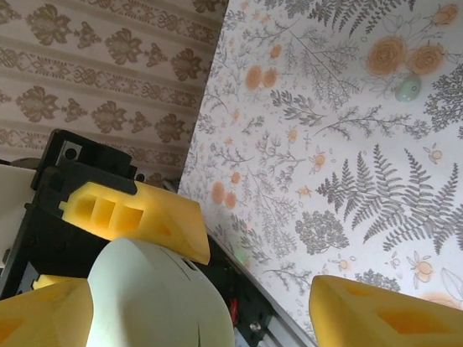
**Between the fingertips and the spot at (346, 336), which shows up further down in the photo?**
the spot at (346, 336)

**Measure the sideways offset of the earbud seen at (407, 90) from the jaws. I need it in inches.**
8.0 in to the right

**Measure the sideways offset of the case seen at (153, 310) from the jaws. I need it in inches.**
0.5 in to the left

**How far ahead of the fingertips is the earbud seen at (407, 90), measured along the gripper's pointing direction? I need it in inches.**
roughly 9.6 in

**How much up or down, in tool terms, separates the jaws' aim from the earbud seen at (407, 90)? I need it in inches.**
0.3 in up

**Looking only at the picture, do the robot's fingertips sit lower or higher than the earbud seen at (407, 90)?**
lower

